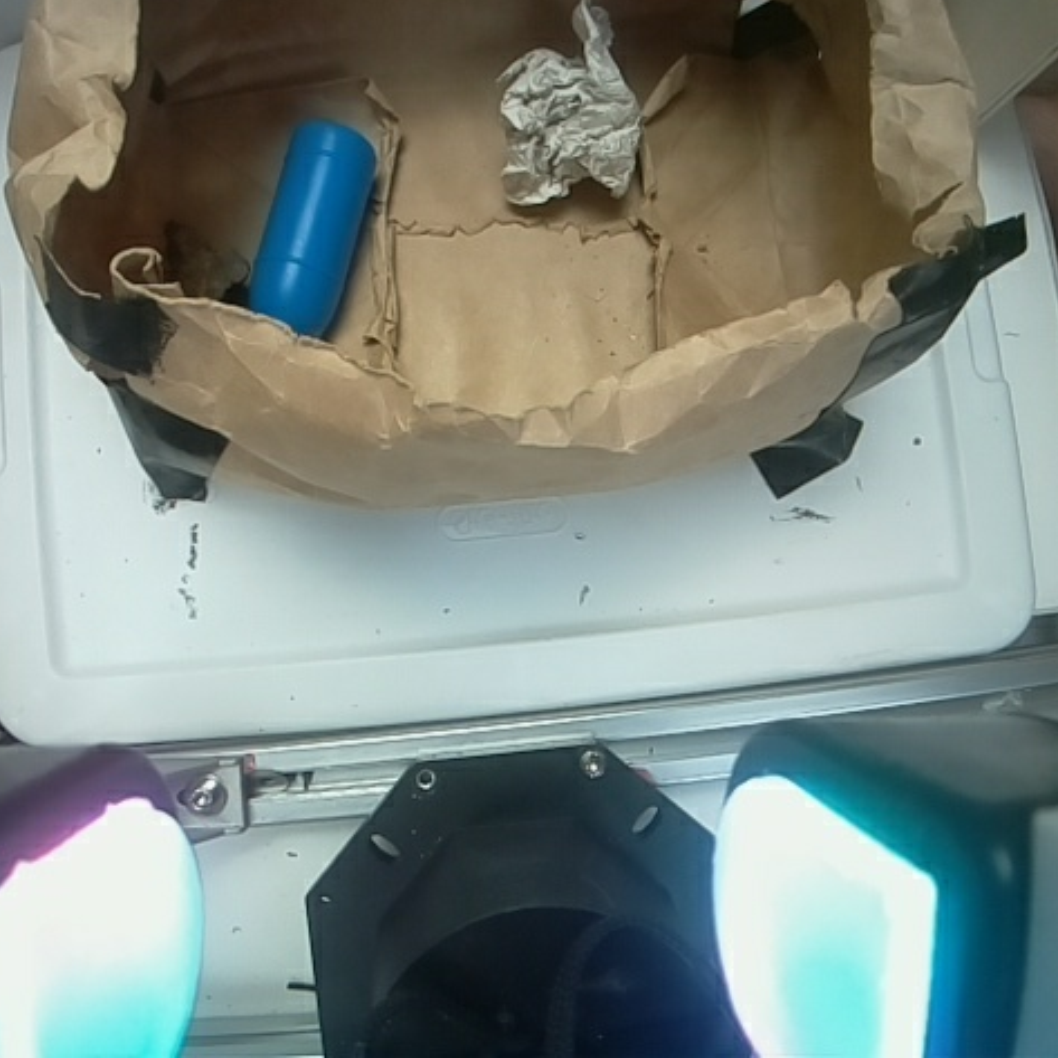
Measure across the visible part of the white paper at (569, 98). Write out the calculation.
Actual size ~ 4.8 cm
Edge pixels: (499, 105), (632, 92)
Apparent size = sqrt((632 - 499)**2 + (105 - 92)**2) = 134 px
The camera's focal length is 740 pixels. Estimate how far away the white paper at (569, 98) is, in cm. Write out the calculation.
Distance from the camera = focal length * actual size / apparent size = 740 * 4.8 / 134 = 26.5 cm
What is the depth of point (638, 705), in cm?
27.5
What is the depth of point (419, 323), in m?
0.285
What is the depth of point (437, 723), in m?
0.277
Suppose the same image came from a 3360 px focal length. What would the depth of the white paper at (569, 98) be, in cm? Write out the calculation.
Distance from the camera = focal length * actual size / apparent size = 3360 * 4.8 / 134 = 120.4 cm
